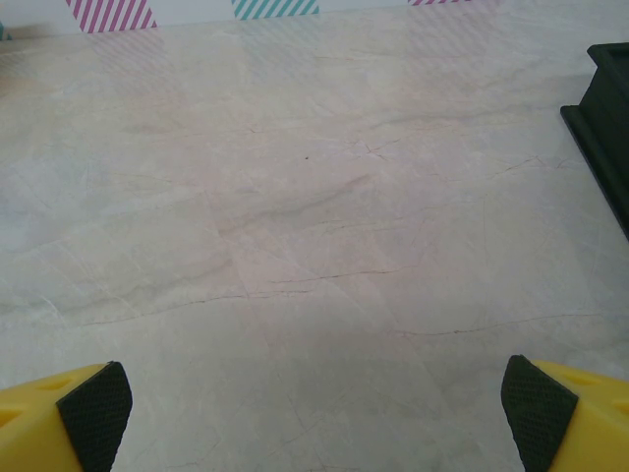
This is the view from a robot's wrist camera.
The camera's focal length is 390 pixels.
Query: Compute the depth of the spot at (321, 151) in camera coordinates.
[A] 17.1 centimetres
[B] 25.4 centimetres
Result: B
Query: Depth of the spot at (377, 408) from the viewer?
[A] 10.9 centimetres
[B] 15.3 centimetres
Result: B
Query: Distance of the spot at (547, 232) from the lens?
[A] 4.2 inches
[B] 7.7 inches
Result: B
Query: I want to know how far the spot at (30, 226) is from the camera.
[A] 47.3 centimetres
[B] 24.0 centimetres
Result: B
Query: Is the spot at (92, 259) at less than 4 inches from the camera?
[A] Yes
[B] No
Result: B
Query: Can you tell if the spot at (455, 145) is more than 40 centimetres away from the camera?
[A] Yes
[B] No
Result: B
